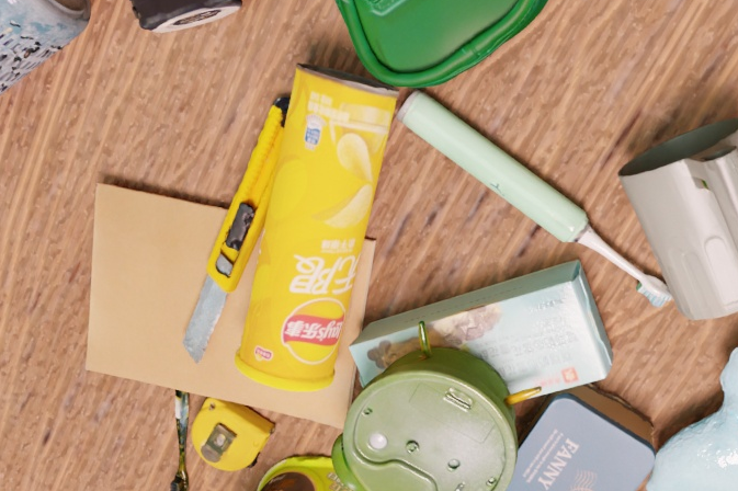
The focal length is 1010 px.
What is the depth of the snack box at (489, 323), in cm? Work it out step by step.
Edges: (360, 384), (599, 313)
Physical size across the line of sight ≈ 17.7 cm
Apparent size = √((599 - 360)² + (384 - 313)²) = 249 px
Depth = focal length × physical size / apparent size = 1010 × 17.7 / 249 = 71.8 cm
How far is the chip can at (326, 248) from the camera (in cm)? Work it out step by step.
Edges: (349, 76), (275, 388)
Physical size across the line of sight ≈ 21.9 cm
Apparent size = √((349 - 275)² + (388 - 76)²) = 321 px
Depth = focal length × physical size / apparent size = 1010 × 21.9 / 321 = 68.9 cm
